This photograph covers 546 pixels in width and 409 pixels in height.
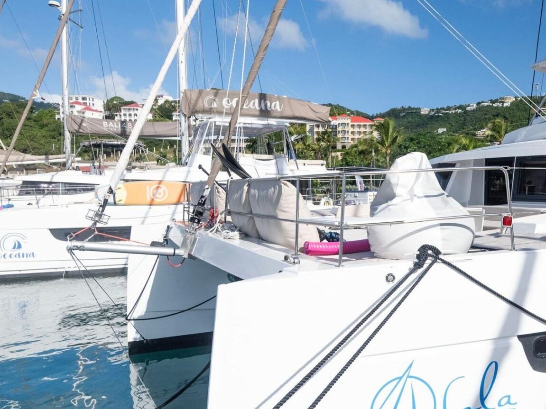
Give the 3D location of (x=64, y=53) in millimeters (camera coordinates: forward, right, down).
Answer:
(19086, -6145, -4637)

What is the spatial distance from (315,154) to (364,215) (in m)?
49.8

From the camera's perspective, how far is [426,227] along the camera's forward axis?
10.5 ft

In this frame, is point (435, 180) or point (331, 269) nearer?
point (331, 269)

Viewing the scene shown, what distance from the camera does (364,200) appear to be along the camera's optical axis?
26.1ft

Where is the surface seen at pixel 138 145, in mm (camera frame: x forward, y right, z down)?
(22323, -4732, -2183)

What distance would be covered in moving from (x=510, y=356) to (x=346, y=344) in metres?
1.06

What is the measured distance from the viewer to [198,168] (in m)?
14.4

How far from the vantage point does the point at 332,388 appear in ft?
9.46

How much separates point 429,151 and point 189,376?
4286cm

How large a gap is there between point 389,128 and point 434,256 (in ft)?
139

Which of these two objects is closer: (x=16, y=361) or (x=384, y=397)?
(x=384, y=397)

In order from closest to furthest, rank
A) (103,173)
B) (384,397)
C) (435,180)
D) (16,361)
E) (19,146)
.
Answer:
1. (384,397)
2. (435,180)
3. (16,361)
4. (103,173)
5. (19,146)

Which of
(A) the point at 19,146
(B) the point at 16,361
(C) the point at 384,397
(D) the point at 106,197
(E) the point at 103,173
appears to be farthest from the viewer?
(A) the point at 19,146

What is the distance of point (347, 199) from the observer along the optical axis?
336 inches

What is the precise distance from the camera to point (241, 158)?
1157 cm

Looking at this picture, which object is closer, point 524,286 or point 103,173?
point 524,286

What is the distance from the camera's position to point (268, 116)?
10.8 metres

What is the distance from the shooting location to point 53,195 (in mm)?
17787

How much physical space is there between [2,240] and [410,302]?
1432 cm

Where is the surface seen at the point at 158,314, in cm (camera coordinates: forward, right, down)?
(797, -147, 153)

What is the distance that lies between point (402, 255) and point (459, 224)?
42 cm

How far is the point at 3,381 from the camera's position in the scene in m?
7.60
